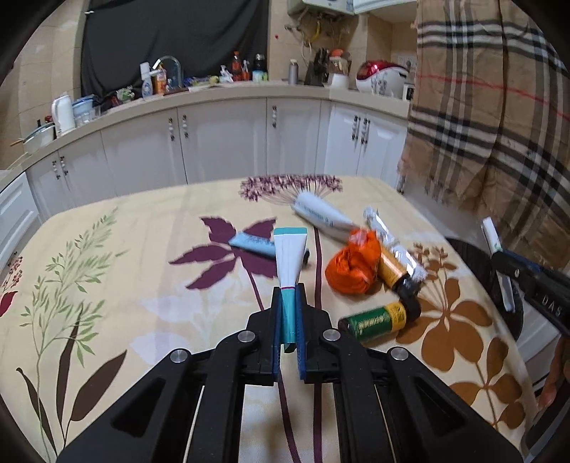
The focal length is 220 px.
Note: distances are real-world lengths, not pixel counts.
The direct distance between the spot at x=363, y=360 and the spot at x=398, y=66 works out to 1374 mm.
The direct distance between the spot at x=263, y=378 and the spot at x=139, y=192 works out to 1240 mm.
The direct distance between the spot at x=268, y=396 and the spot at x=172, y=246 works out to 186 mm.
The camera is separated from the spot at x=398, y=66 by 806 mm.
